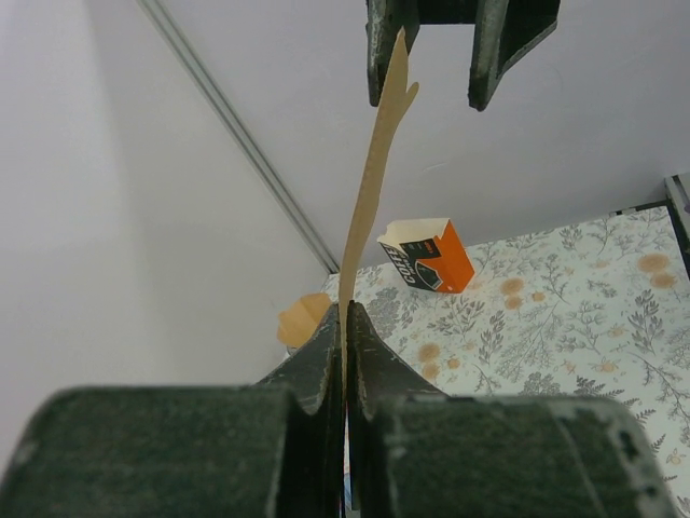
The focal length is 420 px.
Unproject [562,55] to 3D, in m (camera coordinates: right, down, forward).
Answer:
(0.333, -0.323, 0.660)

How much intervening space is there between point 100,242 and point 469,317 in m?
0.605

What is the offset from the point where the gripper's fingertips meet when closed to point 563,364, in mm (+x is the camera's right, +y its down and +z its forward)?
(284, 119, 409)

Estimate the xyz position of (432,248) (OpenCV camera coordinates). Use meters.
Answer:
(0.139, -0.020, 0.723)

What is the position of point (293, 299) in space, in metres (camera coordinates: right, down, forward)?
(-0.134, 0.091, 0.985)

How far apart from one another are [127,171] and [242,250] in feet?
0.869

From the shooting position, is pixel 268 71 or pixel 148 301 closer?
pixel 148 301

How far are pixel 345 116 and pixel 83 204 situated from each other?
493 mm

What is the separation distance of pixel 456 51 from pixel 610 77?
24.5cm

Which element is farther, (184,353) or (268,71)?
(268,71)

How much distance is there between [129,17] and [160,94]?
0.144 metres

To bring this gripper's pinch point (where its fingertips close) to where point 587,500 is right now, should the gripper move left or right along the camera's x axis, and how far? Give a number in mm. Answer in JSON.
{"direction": "right", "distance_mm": 18}

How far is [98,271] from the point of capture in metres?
0.641

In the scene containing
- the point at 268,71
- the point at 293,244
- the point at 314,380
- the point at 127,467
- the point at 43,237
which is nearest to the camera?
the point at 127,467

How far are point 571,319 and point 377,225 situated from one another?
494 mm

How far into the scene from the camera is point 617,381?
0.504 metres

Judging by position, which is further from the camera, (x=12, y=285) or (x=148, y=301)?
(x=148, y=301)

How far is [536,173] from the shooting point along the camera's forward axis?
79.3 centimetres

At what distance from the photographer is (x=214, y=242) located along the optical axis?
83.2 cm

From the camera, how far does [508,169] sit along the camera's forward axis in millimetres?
805

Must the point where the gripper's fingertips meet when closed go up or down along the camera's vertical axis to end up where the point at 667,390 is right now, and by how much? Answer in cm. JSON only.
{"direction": "down", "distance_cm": 12.6}

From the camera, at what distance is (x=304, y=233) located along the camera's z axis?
41.56 inches

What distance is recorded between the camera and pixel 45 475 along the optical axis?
30 mm

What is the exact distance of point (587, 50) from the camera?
64.6cm

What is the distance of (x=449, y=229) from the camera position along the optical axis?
2.402ft

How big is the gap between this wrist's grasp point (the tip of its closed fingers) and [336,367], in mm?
57

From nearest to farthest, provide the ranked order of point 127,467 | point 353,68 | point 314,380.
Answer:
point 127,467 → point 314,380 → point 353,68
